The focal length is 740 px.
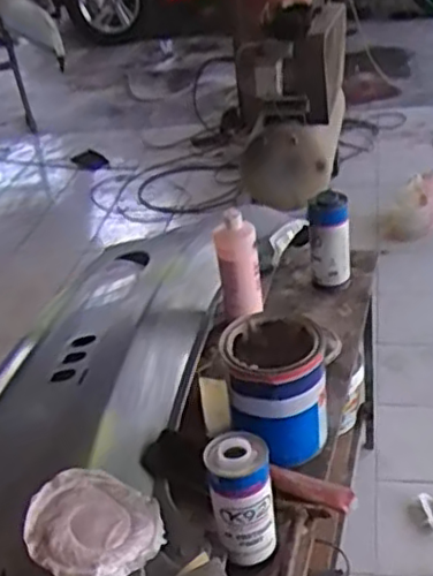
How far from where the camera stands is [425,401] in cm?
211.3

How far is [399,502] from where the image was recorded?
179.3cm

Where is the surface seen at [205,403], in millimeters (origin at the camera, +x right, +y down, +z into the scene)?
(-20, 207, 1321)

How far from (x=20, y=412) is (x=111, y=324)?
24.6 cm

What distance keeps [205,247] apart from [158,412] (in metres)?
0.547

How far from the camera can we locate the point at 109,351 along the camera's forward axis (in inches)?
53.40

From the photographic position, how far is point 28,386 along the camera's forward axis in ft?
4.531

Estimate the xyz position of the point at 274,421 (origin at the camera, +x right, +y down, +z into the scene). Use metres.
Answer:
(0.091, 0.208, 1.148)

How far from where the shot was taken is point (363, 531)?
172.2 cm

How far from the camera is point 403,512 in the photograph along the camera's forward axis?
5.799 ft

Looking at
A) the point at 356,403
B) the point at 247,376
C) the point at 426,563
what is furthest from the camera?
the point at 356,403

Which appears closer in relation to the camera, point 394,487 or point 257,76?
point 394,487

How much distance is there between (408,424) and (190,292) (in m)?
0.892

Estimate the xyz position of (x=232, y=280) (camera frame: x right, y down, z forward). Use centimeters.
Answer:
(3.1, -1.4, 145.5)

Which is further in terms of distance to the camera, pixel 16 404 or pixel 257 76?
pixel 257 76

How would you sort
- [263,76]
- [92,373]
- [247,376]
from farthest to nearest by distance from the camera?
[263,76]
[92,373]
[247,376]

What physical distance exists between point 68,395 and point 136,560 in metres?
0.434

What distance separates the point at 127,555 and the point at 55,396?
45.4cm

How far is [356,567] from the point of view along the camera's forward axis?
5.392 feet

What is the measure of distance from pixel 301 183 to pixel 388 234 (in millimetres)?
392

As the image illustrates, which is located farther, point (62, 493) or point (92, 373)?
point (92, 373)

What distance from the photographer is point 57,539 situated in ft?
3.102

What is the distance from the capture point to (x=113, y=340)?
1374 mm
